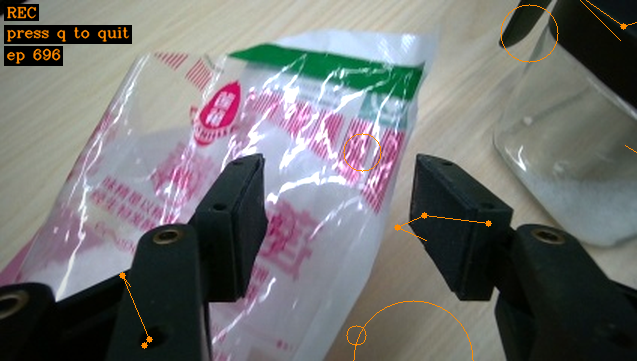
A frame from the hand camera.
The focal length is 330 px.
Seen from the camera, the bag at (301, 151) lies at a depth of 12cm.
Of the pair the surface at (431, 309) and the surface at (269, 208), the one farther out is the surface at (431, 309).
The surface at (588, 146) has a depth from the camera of 14cm.
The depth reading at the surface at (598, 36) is 9cm.
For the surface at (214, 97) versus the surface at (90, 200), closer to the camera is the surface at (90, 200).
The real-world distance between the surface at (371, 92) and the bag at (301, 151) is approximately 3cm.
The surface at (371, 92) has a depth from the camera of 11cm.
